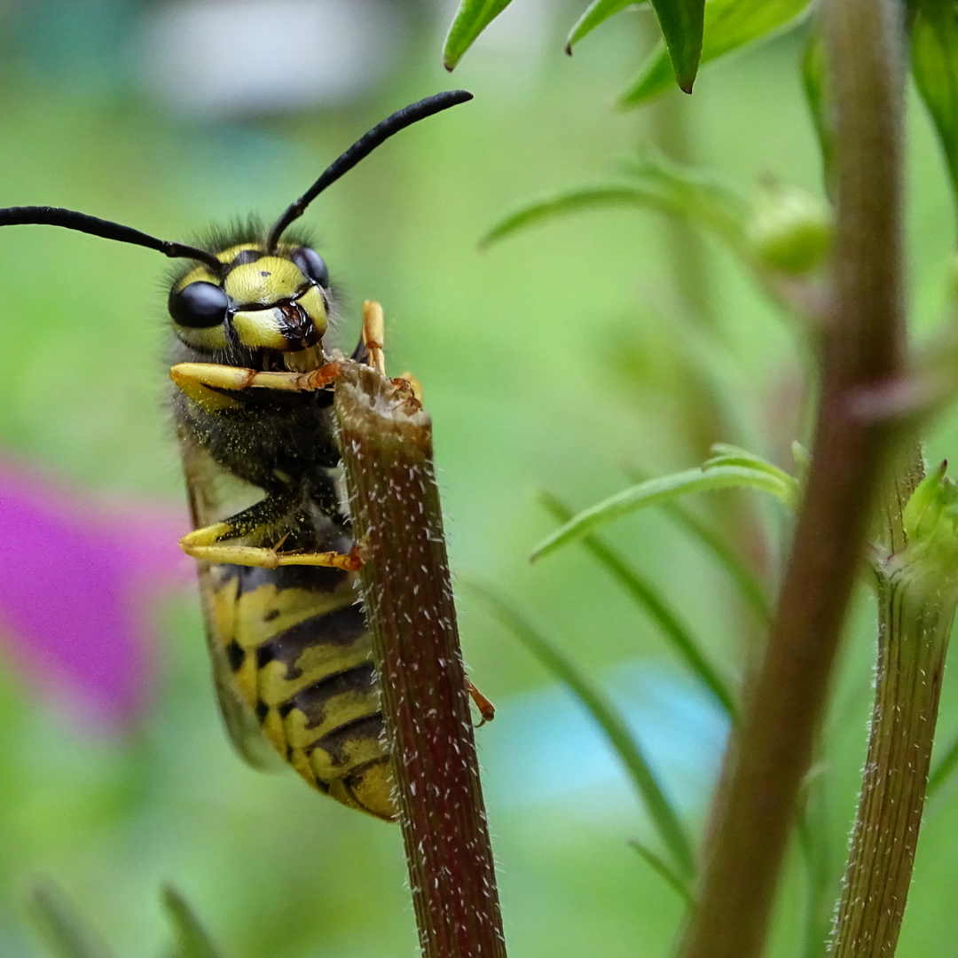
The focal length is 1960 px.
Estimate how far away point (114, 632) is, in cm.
7.4
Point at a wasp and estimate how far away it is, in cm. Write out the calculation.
Pixel: (275, 484)
Endpoints: (234, 229), (321, 791)
Size in the image = sqrt((321 - 234)**2 + (791 - 229)**2) = 569 px
Physical size ~ 1.4 cm
Distance from the camera = focal length * physical size / size in the image = 1960 * 1.4 / 569 = 4.8 cm
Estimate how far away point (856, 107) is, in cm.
3.0
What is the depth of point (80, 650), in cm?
7.3
